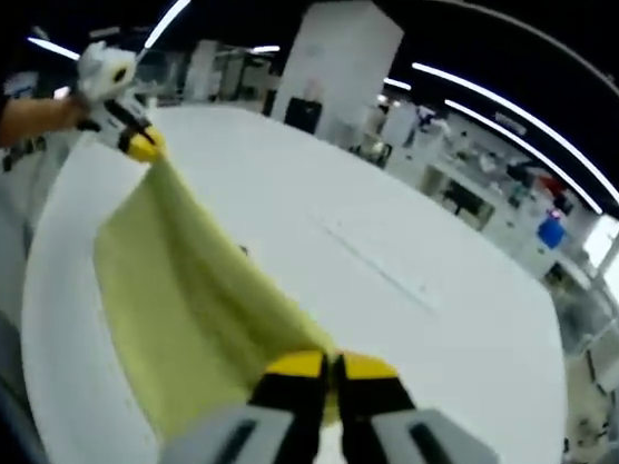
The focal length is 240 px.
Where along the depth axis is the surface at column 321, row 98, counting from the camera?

That's 252.1cm.

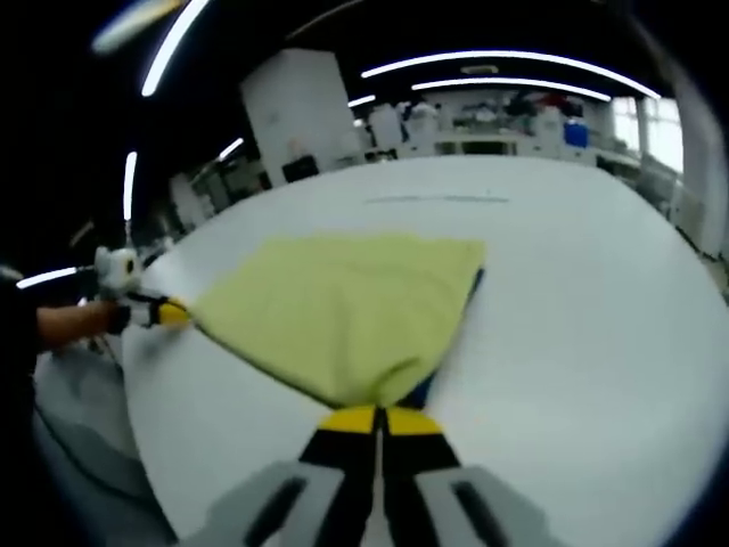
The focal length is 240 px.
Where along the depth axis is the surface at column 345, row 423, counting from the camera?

That's 9.3cm.

